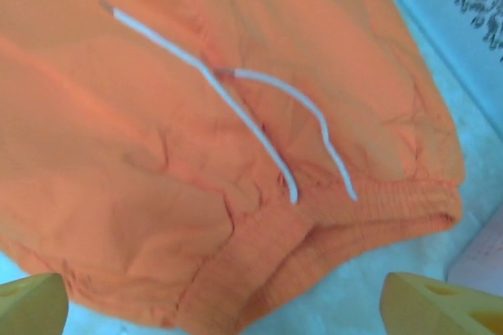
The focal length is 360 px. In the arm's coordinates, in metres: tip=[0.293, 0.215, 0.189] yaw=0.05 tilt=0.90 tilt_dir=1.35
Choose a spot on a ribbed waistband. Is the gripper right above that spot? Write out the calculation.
Ribbed waistband: at (323, 225)
Going straight down, the gripper lands at: (141, 301)
Gap right in the image ≈ 0.136 m
Gap up in the image ≈ 0.056 m
Image right, in the arm's axes = (cos(yaw), sin(yaw)) = (cos(0.05), sin(0.05)) = (0.999, 0.050)
Image up, in the arm's axes = (-sin(yaw), cos(yaw)) = (-0.050, 0.999)
Move = gap right · image right + gap up · image up = 0.136 · (0.999, 0.050) + 0.056 · (-0.050, 0.999) = (0.133, 0.063) m
Target = tip + move = (0.293, 0.215) + (0.133, 0.063) = (0.426, 0.278) m
Distance to move = √(0.133² + 0.063²) = 0.147 m
Lined up (within 0.02 m)? 0.147 ≥ 0.02, so no
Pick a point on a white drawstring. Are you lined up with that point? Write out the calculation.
White drawstring: at (246, 119)
Going straight down, the gripper lands at: (141, 301)
Gap right in the image ≈ 0.074 m
Gap up in the image ≈ 0.145 m
Image right, in the arm's axes = (cos(yaw), sin(yaw)) = (cos(0.05), sin(0.05)) = (0.999, 0.050)
Image up, in the arm's axes = (-sin(yaw), cos(yaw)) = (-0.050, 0.999)
Move = gap right · image right + gap up · image up = 0.074 · (0.999, 0.050) + 0.145 · (-0.050, 0.999) = (0.067, 0.149) m
Target = tip + move = (0.293, 0.215) + (0.067, 0.149) = (0.360, 0.364) m
Distance to move = √(0.067² + 0.149²) = 0.163 m
Lined up (within 0.02 m)? 0.163 ≥ 0.02, so no
